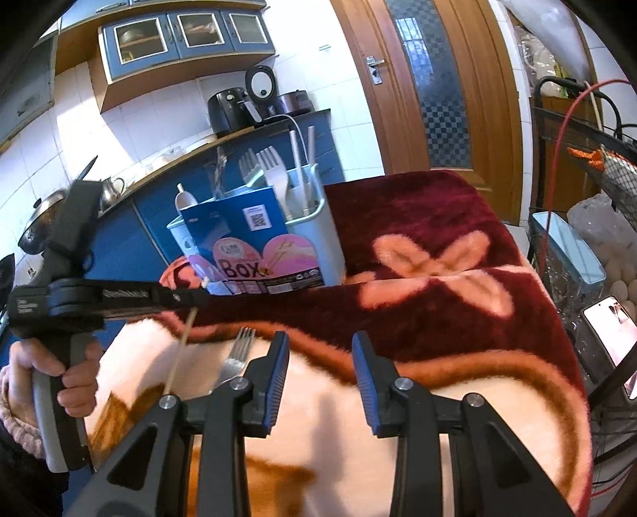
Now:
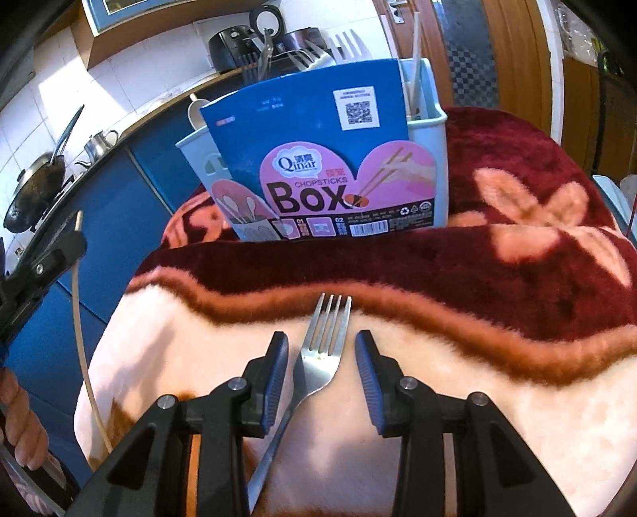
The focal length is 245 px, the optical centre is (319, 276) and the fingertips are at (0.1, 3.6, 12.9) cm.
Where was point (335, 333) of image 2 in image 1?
[243, 350]
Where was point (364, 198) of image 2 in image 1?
[270, 270]
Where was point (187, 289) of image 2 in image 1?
[172, 323]
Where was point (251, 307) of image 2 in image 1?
[207, 334]
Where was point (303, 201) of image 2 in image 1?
[238, 271]
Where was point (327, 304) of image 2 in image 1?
[243, 333]
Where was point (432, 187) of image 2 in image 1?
[314, 260]
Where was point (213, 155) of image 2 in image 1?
[188, 237]
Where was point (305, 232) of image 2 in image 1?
[243, 290]
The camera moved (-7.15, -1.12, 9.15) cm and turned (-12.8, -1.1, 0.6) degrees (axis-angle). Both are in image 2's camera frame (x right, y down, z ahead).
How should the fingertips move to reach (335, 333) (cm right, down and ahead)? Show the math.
In image 1: (243, 350)
Lens distortion: small
With the camera's turn undone = (243, 350) rotated by (12.8, 1.1, -0.6) degrees = (252, 294)
Parallax in x = 252 − 335 = -83 px
Pixels from centre = 252 − 319 = -67 px
Depth = (focal length × move right − pixels from centre × move ahead) / parallax = (245 × (-7.15) − (-67) × 9.15) / (-83) = (-1751.75 − (-613.05)) / (-83) = -1138.7 / (-83) = 13.7 cm
Right of the camera = (x − centre x) × depth / focal length = (335 − 319) × 13.7 / 245 = 0.9 cm
Down from the camera = (y − centre y) × depth / focal length = (333 − 276) × 13.7 / 245 = 3.2 cm
From the fingertips = (right, down, depth) − fingertips = (0.9, 3.2, 13.7) − (0.1, 3.6, 12.9) = (0.8, -0.4, 0.8) cm
If I closed now, would that point be between the fingertips? maybe
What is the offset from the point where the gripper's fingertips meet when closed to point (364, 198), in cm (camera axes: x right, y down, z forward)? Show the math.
In image 1: (270, 270)
Lens distortion: small
With the camera's turn undone = (270, 270) rotated by (12.8, 1.1, -0.6) degrees = (273, 215)
Parallax in x = 273 − 364 = -91 px
Pixels from centre = 273 − 319 = -46 px
Depth = (focal length × move right − pixels from centre × move ahead) / parallax = (245 × (-7.15) − (-46) × 9.15) / (-91) = (-1751.75 − (-420.9)) / (-91) = -1330.85 / (-91) = 14.6 cm
Right of the camera ≈ 2.8 cm
Down from the camera ≈ -4.9 cm
From the fingertips = (right, down, depth) − fingertips = (2.8, -4.9, 14.6) − (0.1, 3.6, 12.9) = (2.7, -8.5, 1.7) cm
If I closed now, would that point be between the fingertips? no
